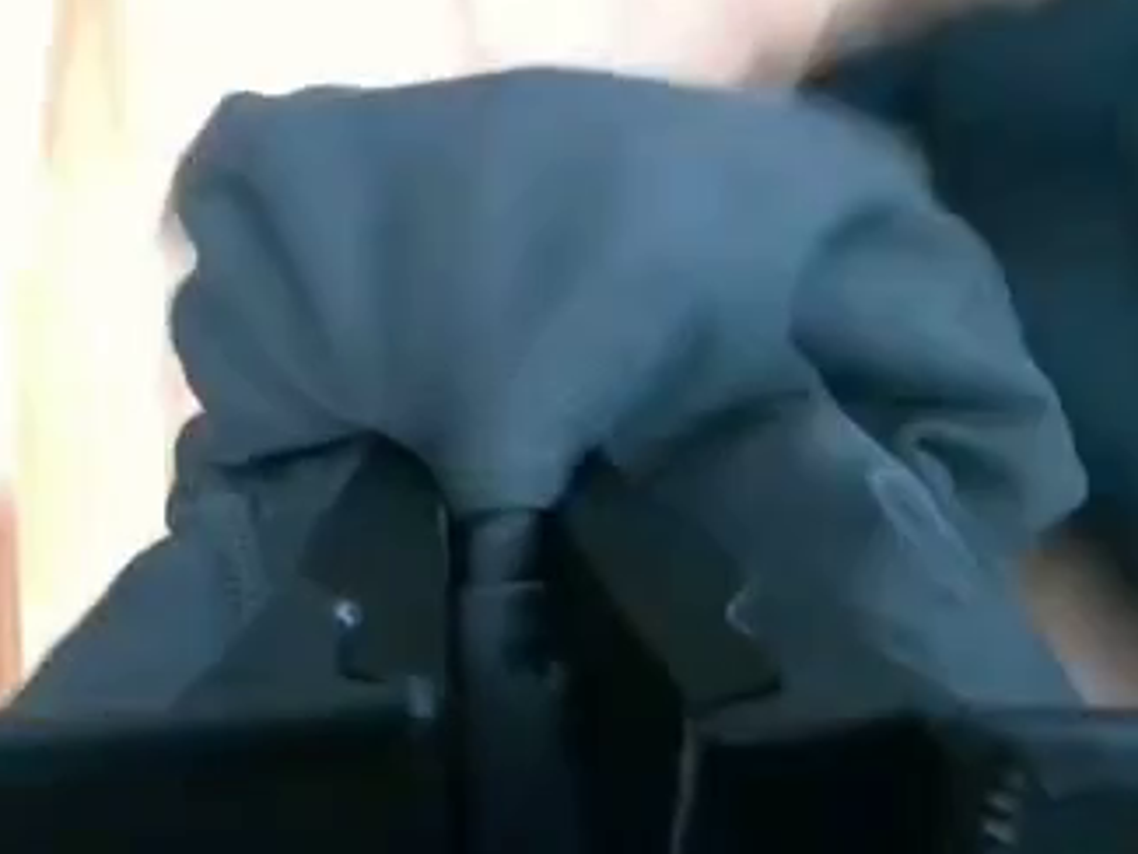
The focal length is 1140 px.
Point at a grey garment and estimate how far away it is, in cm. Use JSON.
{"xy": [547, 264], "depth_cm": 9.9}
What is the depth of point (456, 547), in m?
0.084
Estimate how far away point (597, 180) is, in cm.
10.3
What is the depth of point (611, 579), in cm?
7.4
